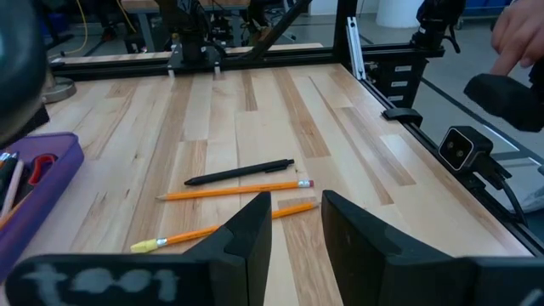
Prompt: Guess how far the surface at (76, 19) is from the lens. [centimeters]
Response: Looks like 362.8 cm.

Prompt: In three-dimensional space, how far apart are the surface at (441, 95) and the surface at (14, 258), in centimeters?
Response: Just about 274.5 cm.

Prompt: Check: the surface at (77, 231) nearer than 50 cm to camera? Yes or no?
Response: yes

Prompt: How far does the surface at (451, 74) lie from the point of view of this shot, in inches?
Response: Somewhere near 105.1 in.

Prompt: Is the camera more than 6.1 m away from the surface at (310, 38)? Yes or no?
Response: no

